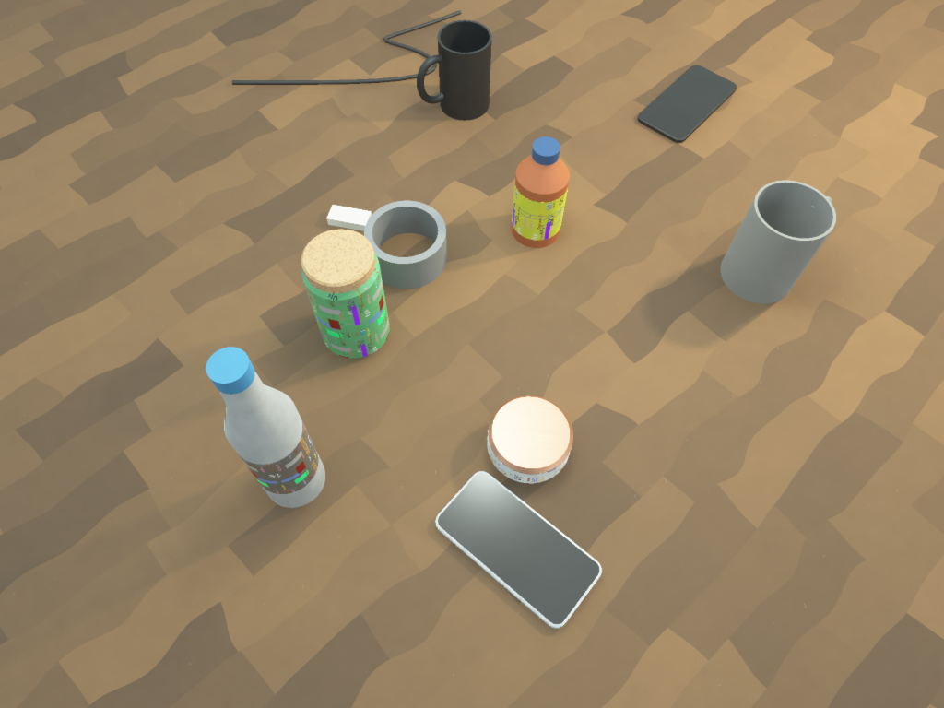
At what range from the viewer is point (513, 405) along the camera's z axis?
0.699 meters

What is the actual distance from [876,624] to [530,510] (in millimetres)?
327

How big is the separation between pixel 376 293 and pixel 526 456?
219mm

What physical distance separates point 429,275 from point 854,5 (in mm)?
858

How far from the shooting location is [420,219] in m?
0.830

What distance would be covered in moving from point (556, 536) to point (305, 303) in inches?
15.17

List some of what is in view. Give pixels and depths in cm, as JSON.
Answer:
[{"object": "bottle", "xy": [266, 431], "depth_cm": 54.9}]

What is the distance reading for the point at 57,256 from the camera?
833mm

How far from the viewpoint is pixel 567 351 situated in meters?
0.772

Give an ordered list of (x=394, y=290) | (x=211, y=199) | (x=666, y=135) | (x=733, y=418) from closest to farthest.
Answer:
(x=733, y=418) → (x=394, y=290) → (x=211, y=199) → (x=666, y=135)

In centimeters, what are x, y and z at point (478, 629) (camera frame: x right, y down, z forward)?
(0.6, 24.8, 62.4)

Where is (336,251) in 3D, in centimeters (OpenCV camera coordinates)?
(-13.0, -9.9, 66.8)

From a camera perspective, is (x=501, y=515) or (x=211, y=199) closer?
(x=501, y=515)

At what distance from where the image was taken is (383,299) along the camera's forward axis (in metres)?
0.724

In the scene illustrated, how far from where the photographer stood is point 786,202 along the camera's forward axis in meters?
0.776

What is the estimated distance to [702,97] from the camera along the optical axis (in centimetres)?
97.7

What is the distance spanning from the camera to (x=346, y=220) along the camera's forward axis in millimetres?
851

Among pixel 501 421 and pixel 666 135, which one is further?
pixel 666 135
